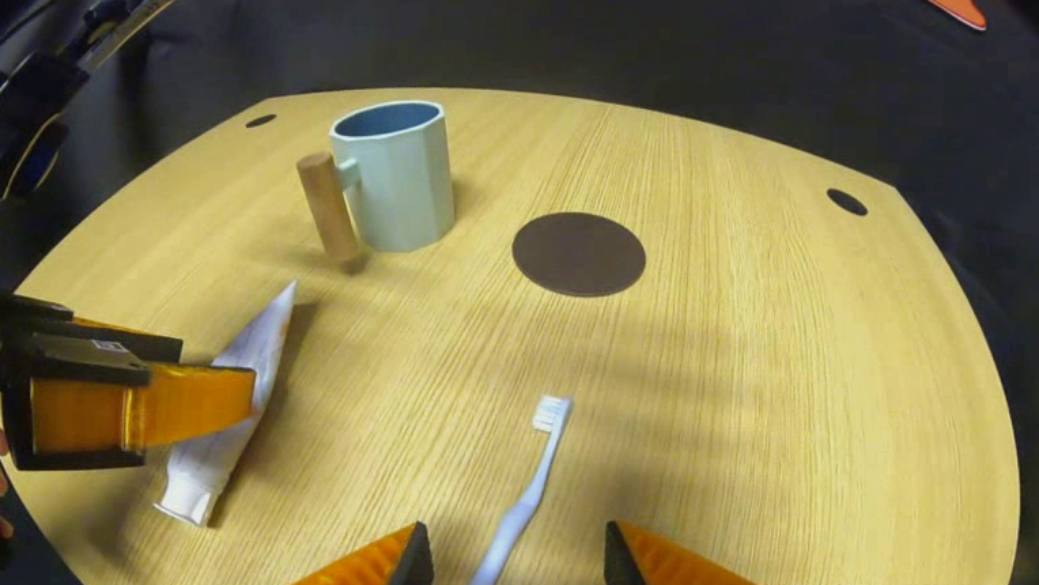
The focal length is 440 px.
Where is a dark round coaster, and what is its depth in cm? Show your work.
Location: (577, 249)
Edges: (513, 254), (645, 254)
Apparent size = 645 − 513 = 132 px
Physical size ≈ 8.2 cm
Depth = focal length × physical size ÷ apparent size = 440 × 8.2 ÷ 132 = 27.3 cm
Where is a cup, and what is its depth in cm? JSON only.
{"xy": [382, 165], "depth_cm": 21.7}
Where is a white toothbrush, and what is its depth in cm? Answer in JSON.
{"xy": [552, 410], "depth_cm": 19.2}
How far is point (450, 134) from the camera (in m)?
0.388
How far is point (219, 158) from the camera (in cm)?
41.3
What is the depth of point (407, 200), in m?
0.240
